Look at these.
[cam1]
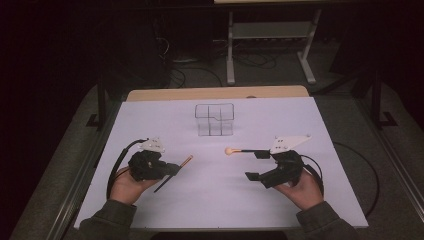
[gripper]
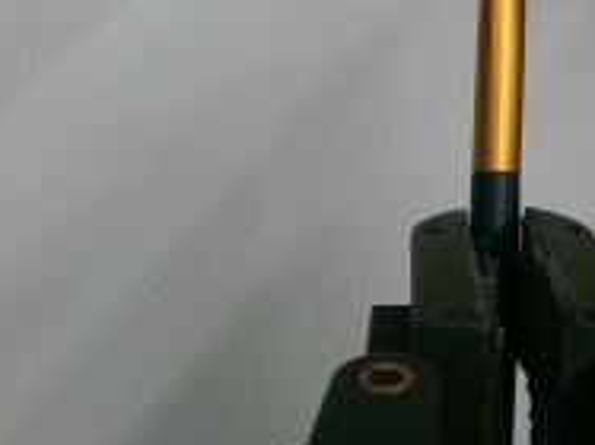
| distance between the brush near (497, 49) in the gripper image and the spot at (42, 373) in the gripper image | 6 inches |
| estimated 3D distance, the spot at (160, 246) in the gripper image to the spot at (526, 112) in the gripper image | 5 inches |
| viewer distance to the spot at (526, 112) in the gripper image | 8 inches |
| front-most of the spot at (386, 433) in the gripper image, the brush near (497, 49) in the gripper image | the spot at (386, 433) in the gripper image |
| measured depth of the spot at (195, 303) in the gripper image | 8 inches |
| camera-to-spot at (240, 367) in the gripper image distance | 7 inches |
